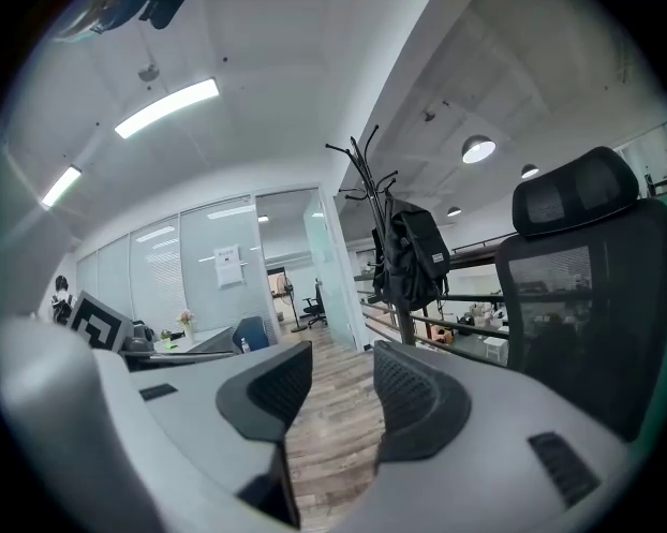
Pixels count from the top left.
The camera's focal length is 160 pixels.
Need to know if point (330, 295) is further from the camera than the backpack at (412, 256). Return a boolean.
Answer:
True
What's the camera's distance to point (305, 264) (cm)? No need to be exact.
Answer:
Approximately 410 centimetres
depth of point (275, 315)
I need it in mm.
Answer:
Approximately 1853 millimetres
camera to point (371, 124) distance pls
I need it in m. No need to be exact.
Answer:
Approximately 1.01 metres
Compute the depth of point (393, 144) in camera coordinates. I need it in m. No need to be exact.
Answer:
Approximately 2.47 metres
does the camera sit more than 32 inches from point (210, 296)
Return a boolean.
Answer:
True
